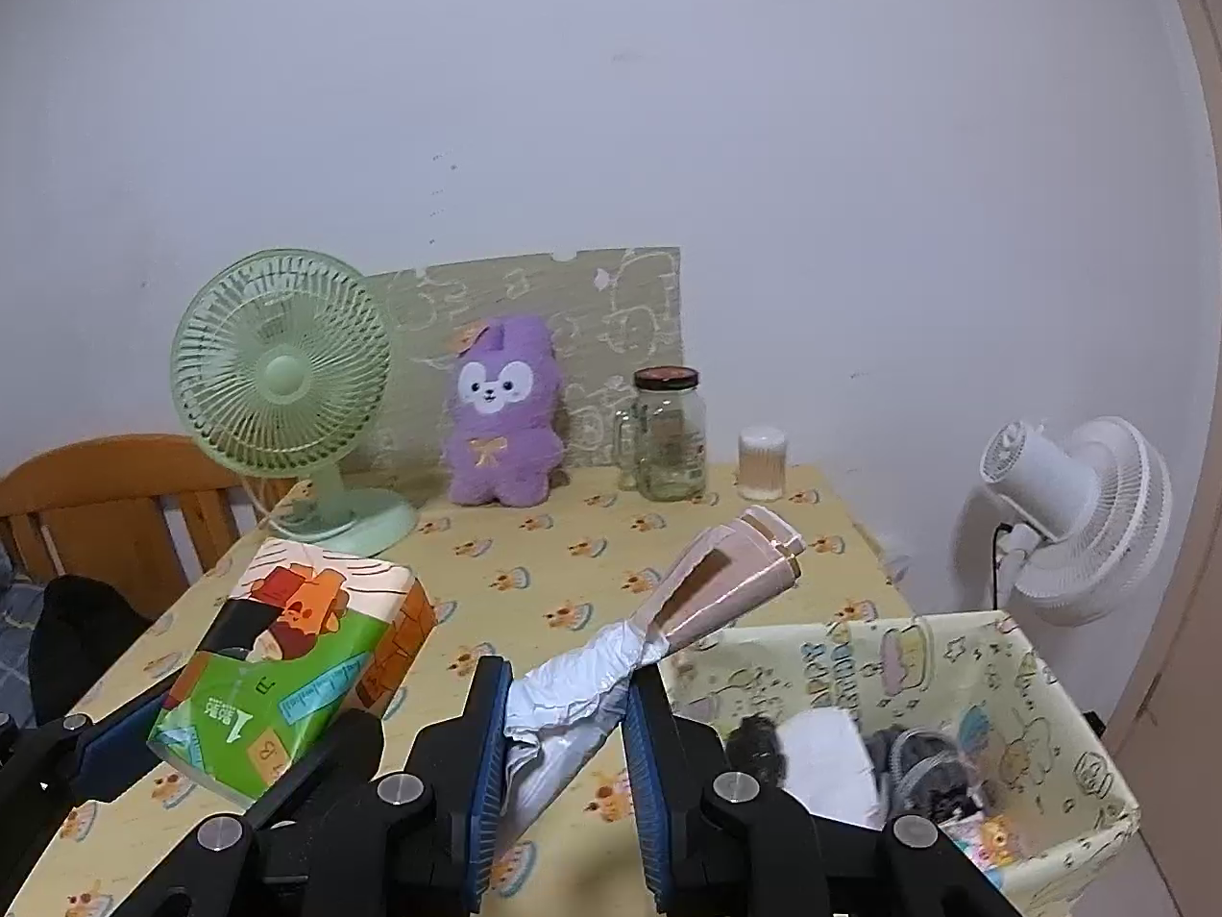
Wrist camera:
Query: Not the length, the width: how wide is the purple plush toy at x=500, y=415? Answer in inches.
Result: The purple plush toy at x=500, y=415: about 5.3 inches.
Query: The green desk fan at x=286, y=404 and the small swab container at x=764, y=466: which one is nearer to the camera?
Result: That would be the green desk fan.
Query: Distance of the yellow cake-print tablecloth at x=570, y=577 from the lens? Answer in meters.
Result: Depth: 0.530 meters.
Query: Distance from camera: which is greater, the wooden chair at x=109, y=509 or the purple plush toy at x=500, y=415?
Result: The wooden chair is farther.
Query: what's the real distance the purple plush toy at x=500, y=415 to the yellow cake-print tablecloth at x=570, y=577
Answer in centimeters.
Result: About 22.2 centimeters.
